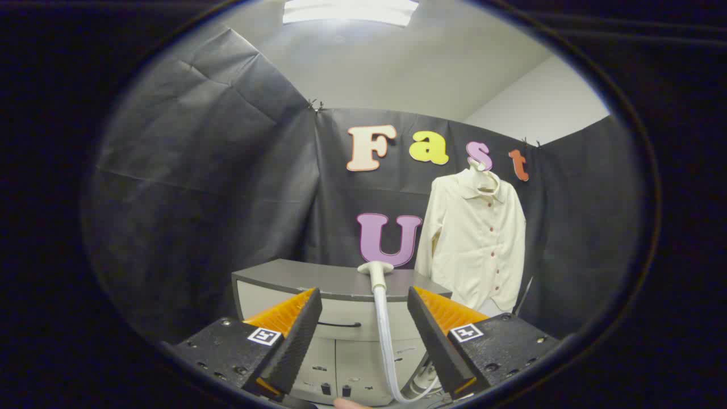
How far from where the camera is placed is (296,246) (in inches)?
29.46

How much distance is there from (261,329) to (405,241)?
0.836 m

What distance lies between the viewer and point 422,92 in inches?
78.09

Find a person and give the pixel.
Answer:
(349, 404)

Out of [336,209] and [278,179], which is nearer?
[278,179]

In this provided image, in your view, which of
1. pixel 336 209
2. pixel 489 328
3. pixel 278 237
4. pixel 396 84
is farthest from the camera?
pixel 396 84

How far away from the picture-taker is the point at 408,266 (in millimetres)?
857

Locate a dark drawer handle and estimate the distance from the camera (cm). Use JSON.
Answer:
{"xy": [339, 325], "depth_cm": 32.2}

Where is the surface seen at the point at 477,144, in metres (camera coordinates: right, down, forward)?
(0.736, -0.517, 1.015)

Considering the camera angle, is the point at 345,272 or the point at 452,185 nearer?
the point at 345,272

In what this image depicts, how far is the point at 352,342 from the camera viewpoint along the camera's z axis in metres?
0.321

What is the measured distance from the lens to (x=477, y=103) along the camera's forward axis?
2005 mm

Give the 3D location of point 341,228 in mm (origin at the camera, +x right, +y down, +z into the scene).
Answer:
(-127, 91, 902)

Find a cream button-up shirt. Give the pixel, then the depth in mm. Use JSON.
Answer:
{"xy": [477, 238], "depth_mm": 530}

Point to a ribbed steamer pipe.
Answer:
(387, 349)

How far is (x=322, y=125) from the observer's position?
3.207 feet

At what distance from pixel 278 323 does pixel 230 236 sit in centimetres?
56.7

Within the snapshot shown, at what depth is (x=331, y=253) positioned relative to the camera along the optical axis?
0.878 meters

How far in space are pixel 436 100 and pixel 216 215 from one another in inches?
115.05

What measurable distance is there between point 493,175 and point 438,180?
0.268 metres

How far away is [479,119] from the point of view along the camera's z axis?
218.4 centimetres
